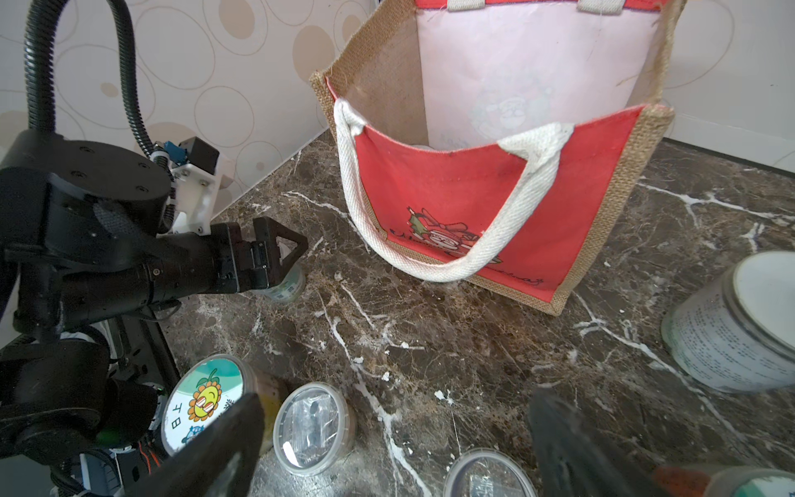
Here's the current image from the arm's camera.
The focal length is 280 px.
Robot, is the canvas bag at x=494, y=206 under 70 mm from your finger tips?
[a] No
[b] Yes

[a]

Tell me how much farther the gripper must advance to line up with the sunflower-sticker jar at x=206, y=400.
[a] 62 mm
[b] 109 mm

[b]

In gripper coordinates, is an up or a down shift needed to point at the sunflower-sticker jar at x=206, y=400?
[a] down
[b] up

[a]

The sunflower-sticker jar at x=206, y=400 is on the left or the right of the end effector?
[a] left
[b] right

[a]

